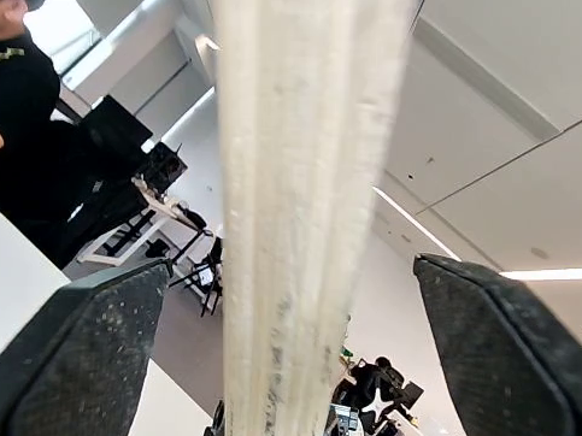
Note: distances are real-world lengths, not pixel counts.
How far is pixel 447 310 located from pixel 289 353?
3.7cm

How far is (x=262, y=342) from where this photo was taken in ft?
0.256

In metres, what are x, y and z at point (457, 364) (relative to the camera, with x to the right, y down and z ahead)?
(0.036, 0.032, 0.079)

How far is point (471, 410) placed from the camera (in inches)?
2.82

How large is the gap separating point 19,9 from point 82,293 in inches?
43.16

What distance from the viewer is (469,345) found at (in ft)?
0.236

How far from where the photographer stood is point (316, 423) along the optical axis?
9.8cm

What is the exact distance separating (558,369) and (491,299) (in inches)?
0.63

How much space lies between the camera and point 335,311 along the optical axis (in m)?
0.076

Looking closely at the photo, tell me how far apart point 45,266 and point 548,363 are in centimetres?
79.9

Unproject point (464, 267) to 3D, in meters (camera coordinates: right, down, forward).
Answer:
(0.039, 0.011, 0.083)

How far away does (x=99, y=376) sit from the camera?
0.210 ft

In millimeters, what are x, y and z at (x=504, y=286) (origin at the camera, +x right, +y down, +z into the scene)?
(40, 13, 70)

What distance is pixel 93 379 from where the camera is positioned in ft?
0.204

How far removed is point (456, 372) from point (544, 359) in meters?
0.029

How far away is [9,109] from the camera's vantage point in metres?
0.860

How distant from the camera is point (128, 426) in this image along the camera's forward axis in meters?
0.076

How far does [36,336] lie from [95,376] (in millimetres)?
12
